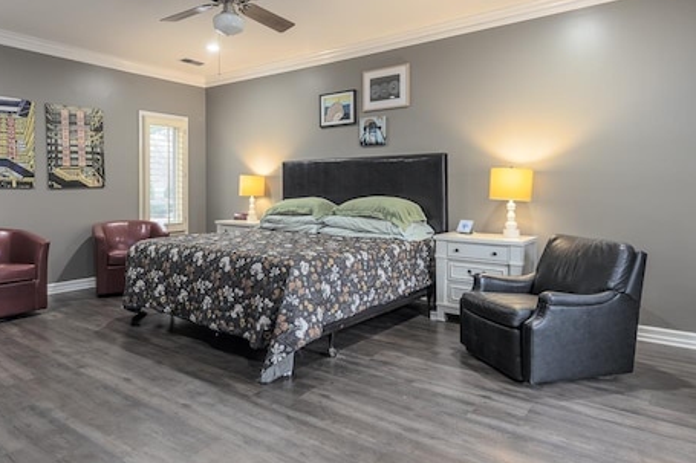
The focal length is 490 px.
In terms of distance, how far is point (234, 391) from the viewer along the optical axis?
2928mm

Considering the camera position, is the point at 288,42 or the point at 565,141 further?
the point at 288,42

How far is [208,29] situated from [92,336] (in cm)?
313

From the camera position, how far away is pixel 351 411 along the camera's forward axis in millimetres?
2712

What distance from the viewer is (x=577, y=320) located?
3.16m

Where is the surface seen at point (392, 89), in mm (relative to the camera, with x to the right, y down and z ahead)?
(469, -1546, 5286)

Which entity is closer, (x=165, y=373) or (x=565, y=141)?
(x=165, y=373)

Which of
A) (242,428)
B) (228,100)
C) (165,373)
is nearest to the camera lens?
(242,428)

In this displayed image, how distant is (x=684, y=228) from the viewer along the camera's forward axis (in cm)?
393

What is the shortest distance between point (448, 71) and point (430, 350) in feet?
9.17

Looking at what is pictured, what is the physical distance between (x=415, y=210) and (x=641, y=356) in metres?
2.15

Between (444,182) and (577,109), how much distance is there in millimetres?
1327

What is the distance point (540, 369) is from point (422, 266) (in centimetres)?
165

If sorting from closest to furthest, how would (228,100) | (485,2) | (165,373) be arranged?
(165,373) < (485,2) < (228,100)

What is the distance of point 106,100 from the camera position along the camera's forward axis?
5.71 m

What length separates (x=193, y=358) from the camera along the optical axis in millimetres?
3455

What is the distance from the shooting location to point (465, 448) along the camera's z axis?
2.37m

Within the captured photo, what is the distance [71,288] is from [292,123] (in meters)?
3.29

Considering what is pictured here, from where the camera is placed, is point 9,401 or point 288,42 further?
point 288,42

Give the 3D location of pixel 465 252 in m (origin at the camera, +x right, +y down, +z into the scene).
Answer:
(1.02, 0.18, 4.44)

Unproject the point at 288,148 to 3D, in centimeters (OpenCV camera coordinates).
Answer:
(-78, -107, 621)

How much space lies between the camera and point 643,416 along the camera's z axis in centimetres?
277

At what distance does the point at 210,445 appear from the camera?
2318 mm
